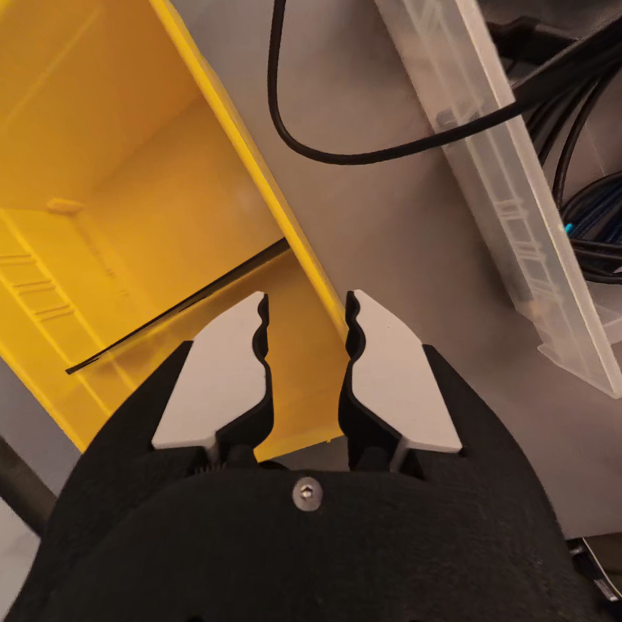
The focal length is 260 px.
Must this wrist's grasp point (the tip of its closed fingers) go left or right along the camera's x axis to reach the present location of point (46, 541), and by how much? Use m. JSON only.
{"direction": "left", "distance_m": 0.046}

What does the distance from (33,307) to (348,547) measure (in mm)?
264

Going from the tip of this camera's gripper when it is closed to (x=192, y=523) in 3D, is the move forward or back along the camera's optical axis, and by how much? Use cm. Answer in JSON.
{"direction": "back", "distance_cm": 9.9}

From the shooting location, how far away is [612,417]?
0.699 ft

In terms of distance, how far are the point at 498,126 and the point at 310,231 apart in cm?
13.6

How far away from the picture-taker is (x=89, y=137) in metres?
0.18

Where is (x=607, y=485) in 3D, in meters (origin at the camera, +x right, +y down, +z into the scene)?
(0.262, 0.154, 0.230)

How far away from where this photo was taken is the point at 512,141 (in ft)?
0.32

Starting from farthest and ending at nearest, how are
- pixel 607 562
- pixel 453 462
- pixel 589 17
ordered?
1. pixel 607 562
2. pixel 589 17
3. pixel 453 462

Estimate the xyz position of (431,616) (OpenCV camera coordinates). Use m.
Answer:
(0.017, 0.043, 0.037)

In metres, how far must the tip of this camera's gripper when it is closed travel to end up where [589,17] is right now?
0.23

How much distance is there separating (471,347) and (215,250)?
23.5 centimetres

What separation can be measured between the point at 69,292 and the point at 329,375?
0.23 metres

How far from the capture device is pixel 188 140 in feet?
0.69

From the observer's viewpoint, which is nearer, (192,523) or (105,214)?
(192,523)

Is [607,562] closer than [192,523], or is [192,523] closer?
[192,523]

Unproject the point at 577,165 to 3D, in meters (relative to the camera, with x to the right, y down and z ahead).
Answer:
(0.175, -0.096, 0.172)

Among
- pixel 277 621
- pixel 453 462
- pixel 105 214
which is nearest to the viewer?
pixel 277 621

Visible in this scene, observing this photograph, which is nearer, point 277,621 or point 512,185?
point 277,621

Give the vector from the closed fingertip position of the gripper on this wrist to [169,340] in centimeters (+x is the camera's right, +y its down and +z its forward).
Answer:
(-14.4, 3.8, 12.3)

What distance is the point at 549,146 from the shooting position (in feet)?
0.52

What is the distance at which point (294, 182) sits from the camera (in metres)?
0.21

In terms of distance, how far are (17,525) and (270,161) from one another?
9.402 ft

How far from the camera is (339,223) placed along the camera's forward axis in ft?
0.69

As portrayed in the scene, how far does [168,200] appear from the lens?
0.744 ft

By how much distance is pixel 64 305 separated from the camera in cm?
21.1

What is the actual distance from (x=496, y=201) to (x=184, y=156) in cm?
22.7
